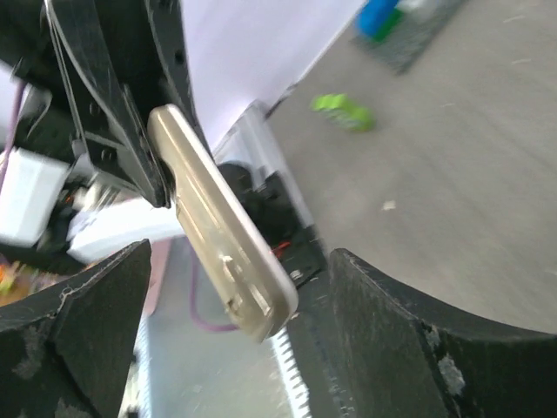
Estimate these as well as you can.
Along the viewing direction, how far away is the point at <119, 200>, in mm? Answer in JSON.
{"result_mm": 490}

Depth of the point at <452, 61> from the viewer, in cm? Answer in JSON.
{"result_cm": 44.9}

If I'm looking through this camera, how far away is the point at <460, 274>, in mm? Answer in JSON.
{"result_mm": 365}

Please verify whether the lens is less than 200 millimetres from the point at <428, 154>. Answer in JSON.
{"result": false}

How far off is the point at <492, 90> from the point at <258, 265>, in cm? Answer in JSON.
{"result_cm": 36.5}

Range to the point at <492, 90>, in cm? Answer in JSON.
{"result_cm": 40.1}

